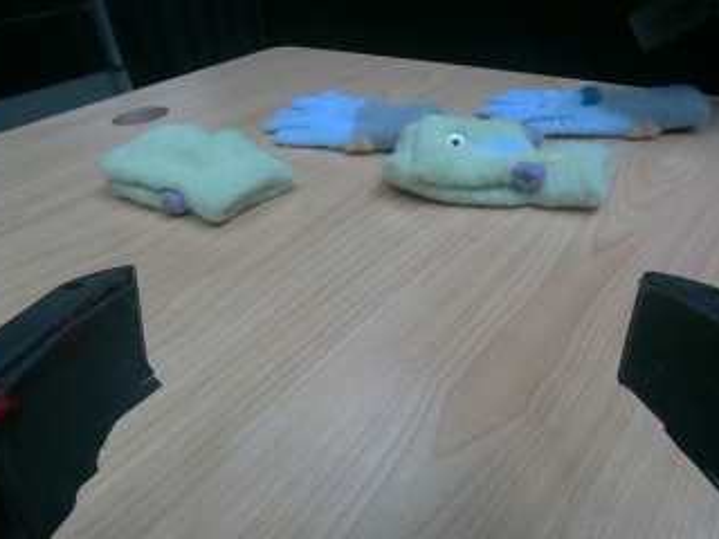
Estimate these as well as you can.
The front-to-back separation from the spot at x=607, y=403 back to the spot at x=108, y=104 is 31 cm.
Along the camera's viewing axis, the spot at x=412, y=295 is 20 cm out.
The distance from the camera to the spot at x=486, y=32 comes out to 52 cm.
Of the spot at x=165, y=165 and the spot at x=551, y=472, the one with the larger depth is the spot at x=165, y=165.
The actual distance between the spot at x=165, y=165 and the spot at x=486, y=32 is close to 40 cm.
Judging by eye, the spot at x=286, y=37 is 73 cm from the camera.
